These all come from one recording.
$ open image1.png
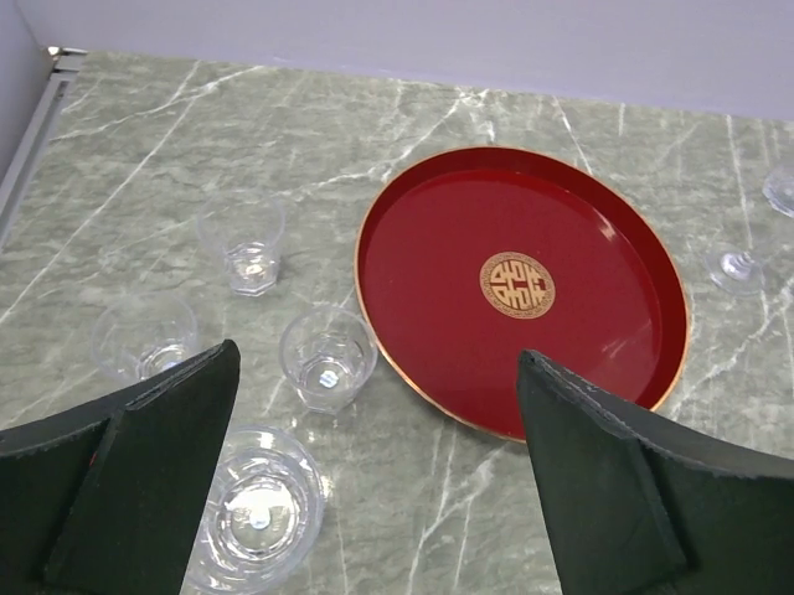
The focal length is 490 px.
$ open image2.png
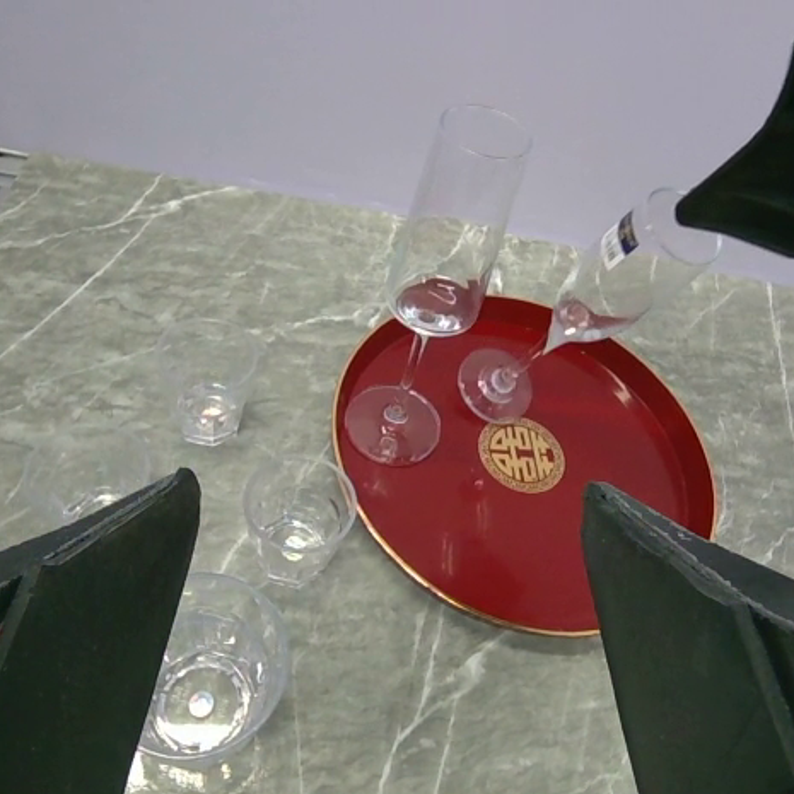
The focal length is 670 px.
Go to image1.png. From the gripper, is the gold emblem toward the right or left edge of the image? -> right
